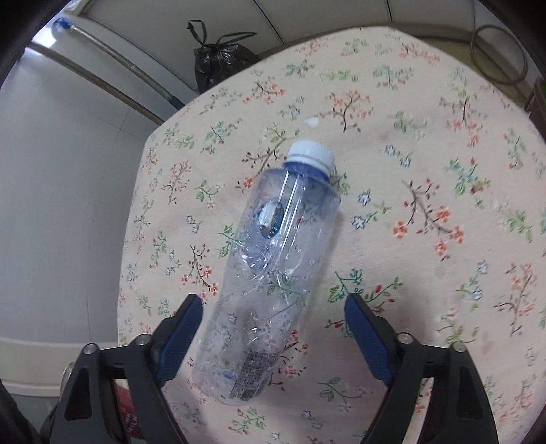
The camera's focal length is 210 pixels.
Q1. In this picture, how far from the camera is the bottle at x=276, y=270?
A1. Approximately 10.9 cm.

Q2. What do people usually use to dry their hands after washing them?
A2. A towel

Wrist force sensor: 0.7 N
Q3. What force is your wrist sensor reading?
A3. The wrist sensor is reading 0.7 N.

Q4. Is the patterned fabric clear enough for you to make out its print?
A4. Yes, the image is sharp enough to make out small flowers and leaves on the fabric.

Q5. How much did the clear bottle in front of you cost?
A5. Can't tell from the photo

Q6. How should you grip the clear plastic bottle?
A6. Close the fingers gently around the middle of its body so the thin plastic doesn't get crushed.

